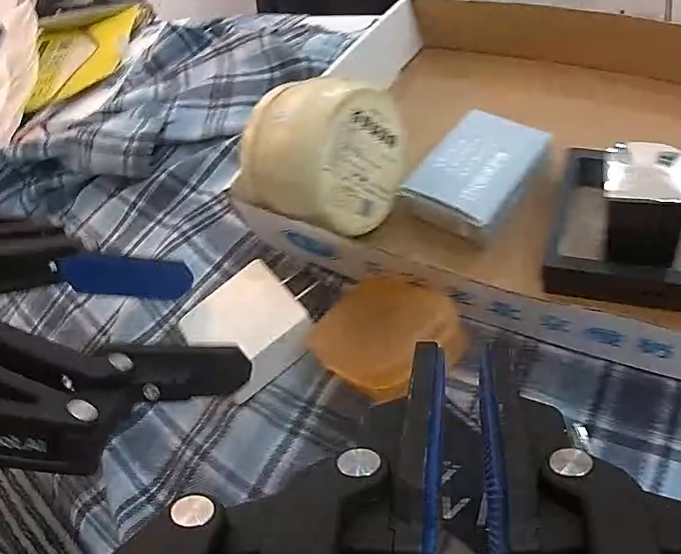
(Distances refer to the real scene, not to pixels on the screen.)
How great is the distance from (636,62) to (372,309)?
0.678ft

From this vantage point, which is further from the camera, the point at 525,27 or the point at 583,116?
the point at 525,27

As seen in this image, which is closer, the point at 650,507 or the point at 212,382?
the point at 650,507

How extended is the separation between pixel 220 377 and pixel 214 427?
0.184 feet

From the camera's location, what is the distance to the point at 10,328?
0.453ft

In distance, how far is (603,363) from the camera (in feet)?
0.595

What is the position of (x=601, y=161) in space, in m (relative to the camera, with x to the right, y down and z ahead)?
(0.113, -0.050, 0.212)

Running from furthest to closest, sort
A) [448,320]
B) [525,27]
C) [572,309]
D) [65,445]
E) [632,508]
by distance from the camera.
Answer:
[525,27], [448,320], [572,309], [65,445], [632,508]

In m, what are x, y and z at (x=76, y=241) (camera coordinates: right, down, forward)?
(-0.113, -0.012, 0.207)

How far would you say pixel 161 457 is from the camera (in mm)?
219

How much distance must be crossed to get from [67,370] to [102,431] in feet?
0.076

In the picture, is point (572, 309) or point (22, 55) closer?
point (572, 309)

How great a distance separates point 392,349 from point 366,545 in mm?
114

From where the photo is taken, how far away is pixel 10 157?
344 mm

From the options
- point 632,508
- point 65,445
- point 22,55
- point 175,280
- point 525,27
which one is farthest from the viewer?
point 22,55

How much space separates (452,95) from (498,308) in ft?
0.526

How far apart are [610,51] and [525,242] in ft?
0.445

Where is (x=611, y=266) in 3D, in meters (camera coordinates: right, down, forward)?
(0.101, -0.002, 0.183)

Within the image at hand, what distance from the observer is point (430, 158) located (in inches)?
9.59

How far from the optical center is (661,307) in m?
0.181

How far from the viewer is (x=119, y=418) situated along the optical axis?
13.5 cm

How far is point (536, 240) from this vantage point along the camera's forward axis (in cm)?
22.1

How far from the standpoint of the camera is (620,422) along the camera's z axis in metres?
0.167
